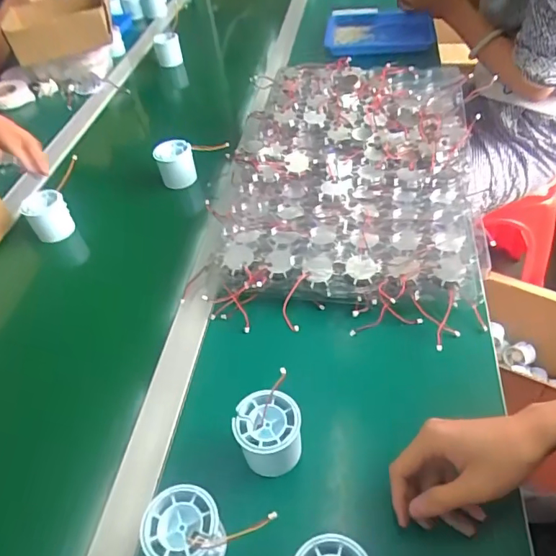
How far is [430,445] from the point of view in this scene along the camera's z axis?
0.37 m

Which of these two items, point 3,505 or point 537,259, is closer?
point 3,505

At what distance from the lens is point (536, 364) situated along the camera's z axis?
115.6cm

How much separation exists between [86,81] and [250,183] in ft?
1.90

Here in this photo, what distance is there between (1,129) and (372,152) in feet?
1.63

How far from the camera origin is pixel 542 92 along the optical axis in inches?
33.91

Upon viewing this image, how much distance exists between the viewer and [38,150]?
68.9 centimetres

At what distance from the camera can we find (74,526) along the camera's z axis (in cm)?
88.0

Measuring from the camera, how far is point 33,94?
0.99m

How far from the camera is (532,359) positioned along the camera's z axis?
114.5cm

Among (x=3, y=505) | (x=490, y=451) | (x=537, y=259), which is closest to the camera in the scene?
(x=490, y=451)

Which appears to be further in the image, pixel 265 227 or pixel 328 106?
pixel 328 106

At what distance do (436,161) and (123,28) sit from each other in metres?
0.97

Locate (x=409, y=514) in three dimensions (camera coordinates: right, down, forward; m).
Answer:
(0.098, 0.177, 0.368)

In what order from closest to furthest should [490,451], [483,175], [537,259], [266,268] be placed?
[490,451] < [266,268] < [483,175] < [537,259]

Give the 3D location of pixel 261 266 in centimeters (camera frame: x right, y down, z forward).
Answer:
(-1.8, -1.2, 53.7)

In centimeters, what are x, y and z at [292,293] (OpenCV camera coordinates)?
(1.6, 1.6, 51.8)

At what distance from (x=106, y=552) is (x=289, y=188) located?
1.407ft

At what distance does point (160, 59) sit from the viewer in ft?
3.50

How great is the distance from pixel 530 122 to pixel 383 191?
0.52 metres

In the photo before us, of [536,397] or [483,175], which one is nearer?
[536,397]

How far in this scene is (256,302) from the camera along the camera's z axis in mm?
540

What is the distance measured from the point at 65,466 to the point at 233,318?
54.8 centimetres
